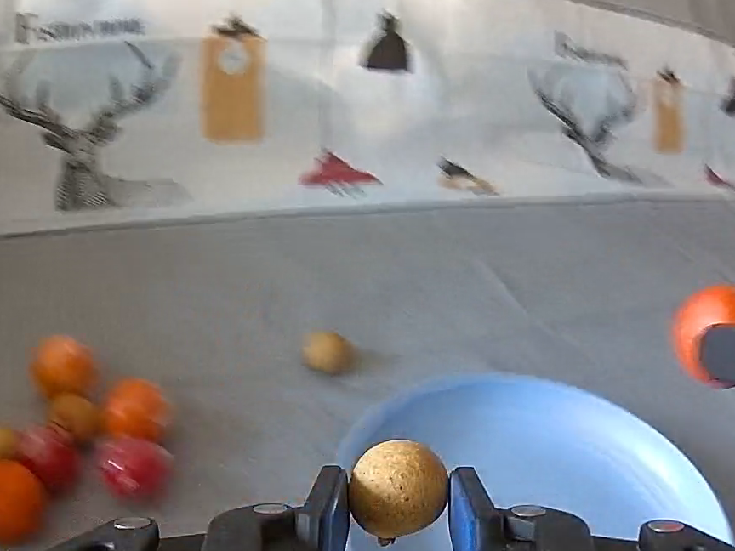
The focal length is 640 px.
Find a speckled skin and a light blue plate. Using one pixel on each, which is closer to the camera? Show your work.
Speckled skin: at (398, 485), depth ≈ 14.0 cm
Light blue plate: at (544, 443), depth ≈ 35.3 cm
Depths: 14.0 < 35.3
Closer: speckled skin
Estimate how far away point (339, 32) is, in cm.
61.2
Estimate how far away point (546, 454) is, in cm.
34.7
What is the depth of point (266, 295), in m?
0.444
